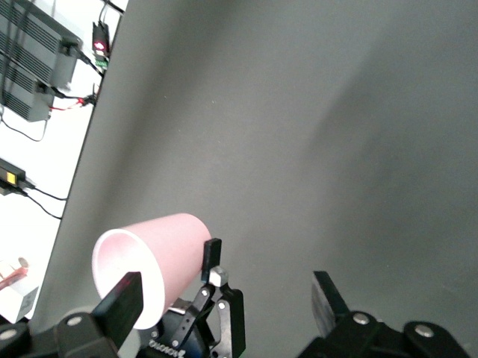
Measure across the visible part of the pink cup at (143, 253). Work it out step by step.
True span ~ 6.7 cm
Edges: (114, 229), (185, 289)
Span in the image = sqrt((185 - 114)**2 + (289 - 229)**2) = 93 px
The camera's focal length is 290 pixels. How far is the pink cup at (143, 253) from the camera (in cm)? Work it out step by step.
Distance = focal length * true span / span in the image = 290 * 6.7 / 93 = 20.9 cm
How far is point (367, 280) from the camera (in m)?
0.62
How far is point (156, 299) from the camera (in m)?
0.20
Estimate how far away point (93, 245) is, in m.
0.83
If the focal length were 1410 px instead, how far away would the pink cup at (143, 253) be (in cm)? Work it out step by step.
Distance = focal length * true span / span in the image = 1410 * 6.7 / 93 = 101.6 cm
